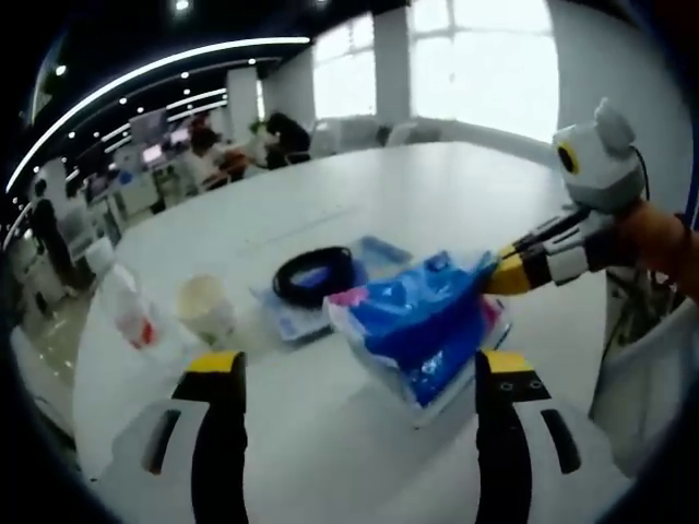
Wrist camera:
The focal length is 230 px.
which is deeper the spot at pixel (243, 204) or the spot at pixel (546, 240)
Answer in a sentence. I think the spot at pixel (243, 204).
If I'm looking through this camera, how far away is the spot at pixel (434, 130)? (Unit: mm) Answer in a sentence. The spot at pixel (434, 130) sits about 2247mm away.
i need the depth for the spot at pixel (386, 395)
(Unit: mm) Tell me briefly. 187mm.
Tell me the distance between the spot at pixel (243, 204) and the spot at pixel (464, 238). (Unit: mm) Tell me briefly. roughly 588mm
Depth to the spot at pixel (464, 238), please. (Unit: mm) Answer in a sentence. The camera is 404mm from the spot at pixel (464, 238).
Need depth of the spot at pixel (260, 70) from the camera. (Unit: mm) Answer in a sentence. I'd say 3911mm.
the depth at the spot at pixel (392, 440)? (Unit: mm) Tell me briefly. Somewhere near 149mm.
